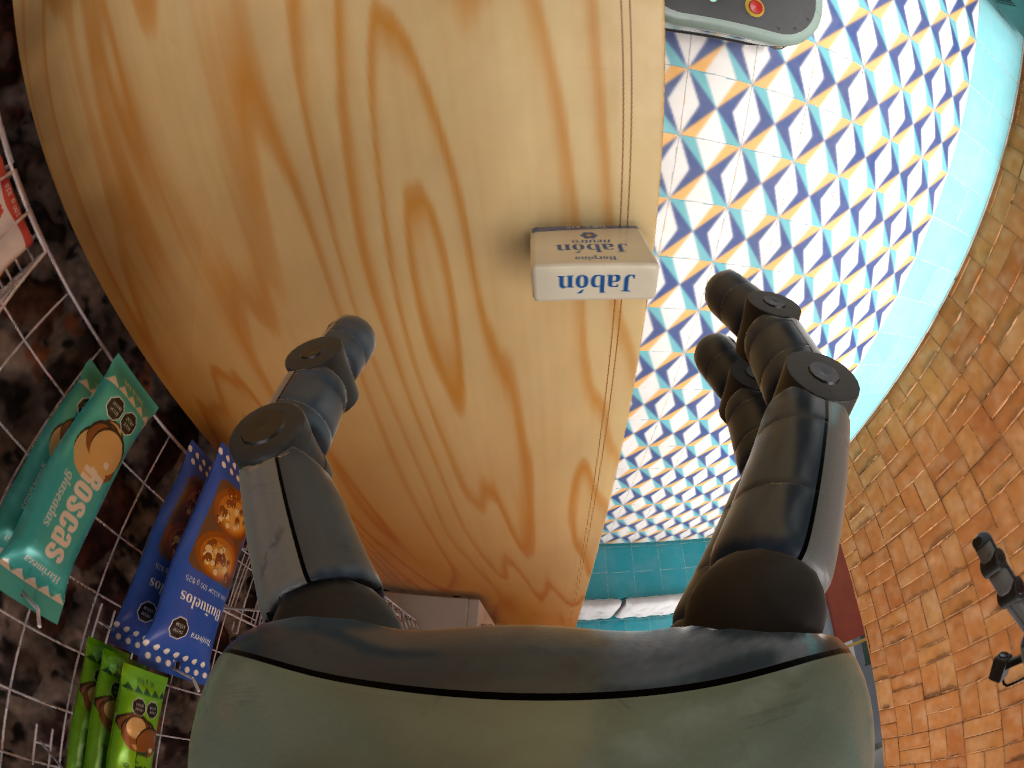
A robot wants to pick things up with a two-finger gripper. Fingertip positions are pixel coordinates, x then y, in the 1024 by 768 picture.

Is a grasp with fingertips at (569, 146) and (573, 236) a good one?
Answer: No

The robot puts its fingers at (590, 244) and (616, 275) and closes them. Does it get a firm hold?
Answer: No

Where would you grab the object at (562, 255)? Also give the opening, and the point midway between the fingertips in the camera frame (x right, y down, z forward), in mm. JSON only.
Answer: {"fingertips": [[578, 301], [589, 216]], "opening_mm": 72, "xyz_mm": [52, -90, 286]}

